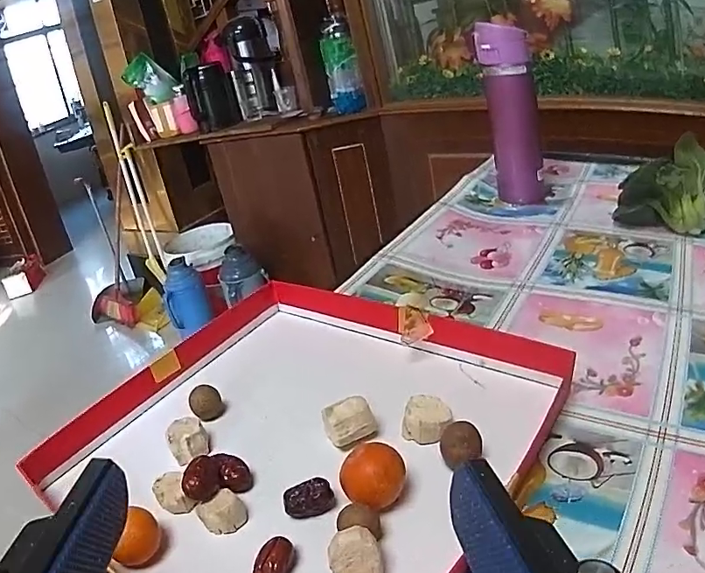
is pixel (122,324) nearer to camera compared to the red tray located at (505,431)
no

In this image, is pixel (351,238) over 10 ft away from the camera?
no

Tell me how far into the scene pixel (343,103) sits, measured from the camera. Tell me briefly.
Depth: 5 ft.

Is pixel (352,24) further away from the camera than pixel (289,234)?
no

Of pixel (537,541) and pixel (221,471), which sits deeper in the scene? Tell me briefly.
Pixel (221,471).

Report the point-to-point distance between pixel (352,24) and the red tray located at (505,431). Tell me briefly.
About 5 ft.

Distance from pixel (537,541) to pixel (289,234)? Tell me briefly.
That's roughly 6 ft.

